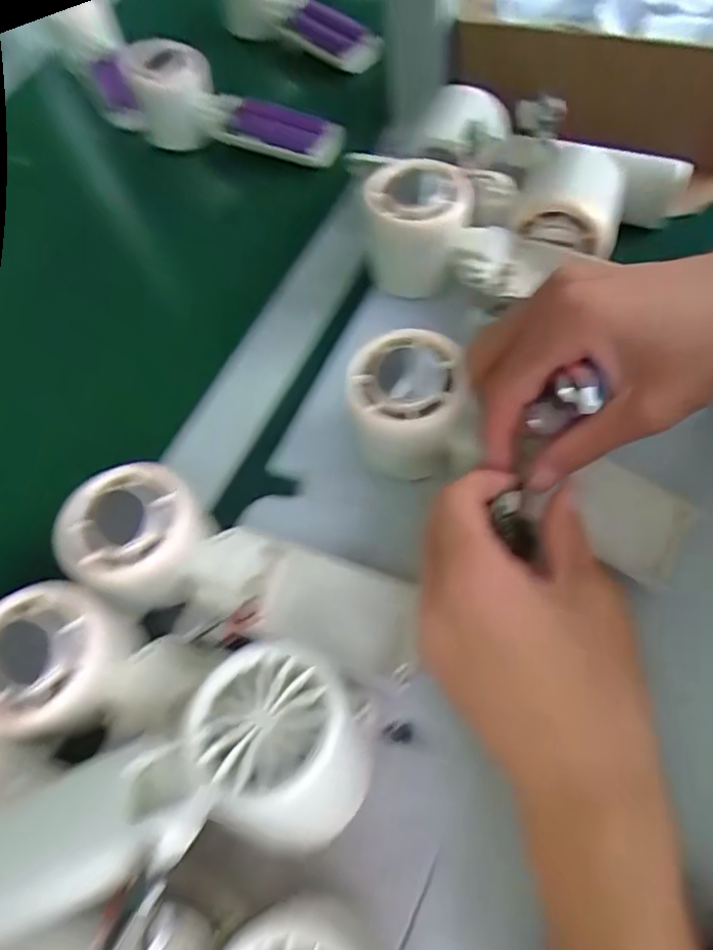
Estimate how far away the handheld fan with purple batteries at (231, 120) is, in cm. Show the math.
Endpoints: (121, 53), (332, 164)
True span ≈ 18.5 cm
Span in pixels = √((332 − 121)² + (164 − 53)²) = 238 px
Focal length ≈ 580 px
Depth = focal length × true span / span in pixels = 580 × 18.5 / 238 = 45.1 cm
